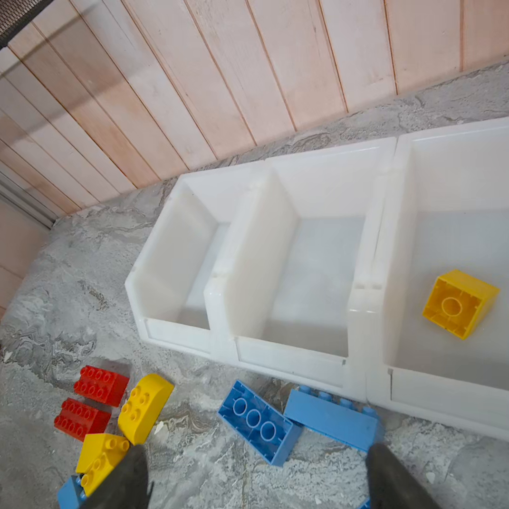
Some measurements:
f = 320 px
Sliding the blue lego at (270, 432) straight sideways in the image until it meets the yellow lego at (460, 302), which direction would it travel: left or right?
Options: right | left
right
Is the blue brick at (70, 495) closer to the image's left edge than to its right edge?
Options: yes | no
yes
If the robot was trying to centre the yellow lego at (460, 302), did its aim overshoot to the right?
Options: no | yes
no
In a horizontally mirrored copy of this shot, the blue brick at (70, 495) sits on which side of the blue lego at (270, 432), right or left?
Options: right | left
right
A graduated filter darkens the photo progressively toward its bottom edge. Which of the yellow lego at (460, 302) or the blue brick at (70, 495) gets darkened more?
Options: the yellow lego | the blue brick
the blue brick
